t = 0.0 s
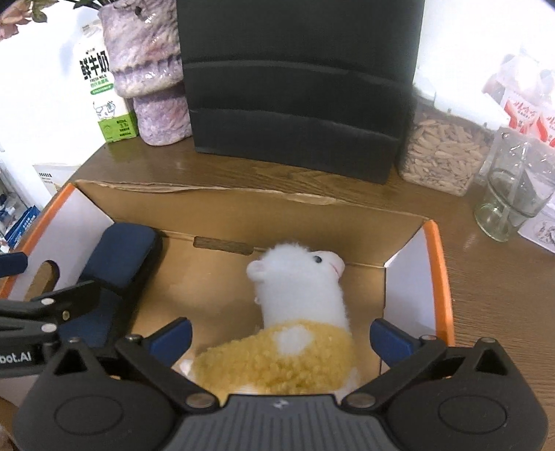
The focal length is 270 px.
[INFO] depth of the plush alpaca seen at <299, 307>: 15cm
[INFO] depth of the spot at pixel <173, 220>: 24cm
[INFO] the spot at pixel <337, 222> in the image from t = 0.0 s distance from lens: 20cm
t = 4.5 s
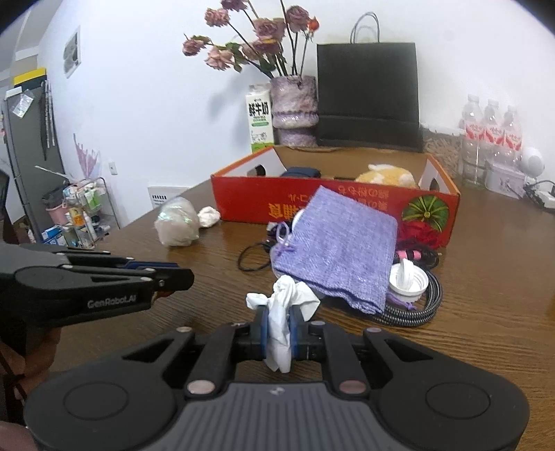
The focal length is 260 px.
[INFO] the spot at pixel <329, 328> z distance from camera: 9cm
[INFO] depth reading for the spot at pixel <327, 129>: 60cm
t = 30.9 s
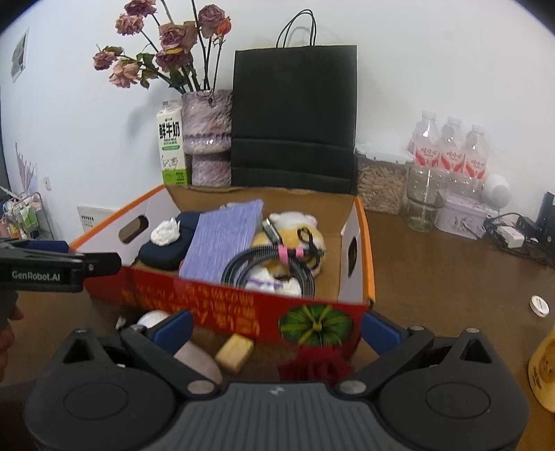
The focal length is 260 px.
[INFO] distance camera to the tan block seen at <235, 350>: 21cm
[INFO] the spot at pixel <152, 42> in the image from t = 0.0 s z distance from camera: 26cm
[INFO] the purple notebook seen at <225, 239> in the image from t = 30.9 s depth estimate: 29cm
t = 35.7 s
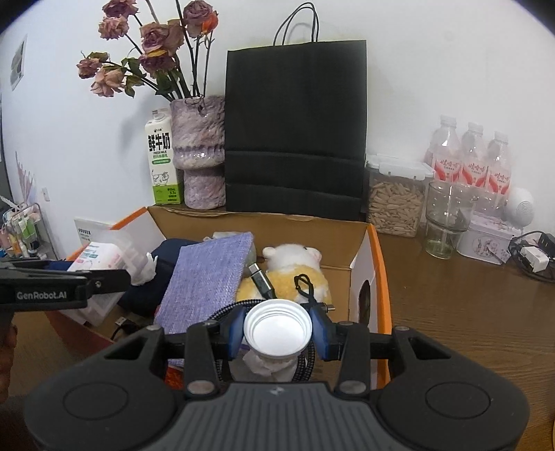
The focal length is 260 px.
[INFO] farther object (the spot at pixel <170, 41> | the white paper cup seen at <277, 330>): The spot at pixel <170, 41>
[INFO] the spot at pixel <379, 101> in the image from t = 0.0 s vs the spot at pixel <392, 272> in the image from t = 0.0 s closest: The spot at pixel <392, 272> in the image from t = 0.0 s
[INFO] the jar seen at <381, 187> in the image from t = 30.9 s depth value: 46cm
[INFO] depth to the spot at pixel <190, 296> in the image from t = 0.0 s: 22cm
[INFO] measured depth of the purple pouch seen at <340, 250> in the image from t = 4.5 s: 21cm
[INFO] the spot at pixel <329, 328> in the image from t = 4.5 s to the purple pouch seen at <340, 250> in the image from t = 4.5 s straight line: 13cm
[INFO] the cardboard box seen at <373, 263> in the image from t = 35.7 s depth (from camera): 24cm
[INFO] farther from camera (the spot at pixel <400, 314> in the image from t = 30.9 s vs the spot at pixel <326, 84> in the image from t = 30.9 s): The spot at pixel <326, 84> in the image from t = 30.9 s
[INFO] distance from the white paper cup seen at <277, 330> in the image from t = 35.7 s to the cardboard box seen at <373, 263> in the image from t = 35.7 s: 15cm
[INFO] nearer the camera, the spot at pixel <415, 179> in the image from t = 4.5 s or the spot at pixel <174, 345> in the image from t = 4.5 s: The spot at pixel <174, 345> in the image from t = 4.5 s
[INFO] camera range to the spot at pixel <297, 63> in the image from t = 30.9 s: 39cm
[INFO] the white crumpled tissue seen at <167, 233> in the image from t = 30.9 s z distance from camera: 31cm
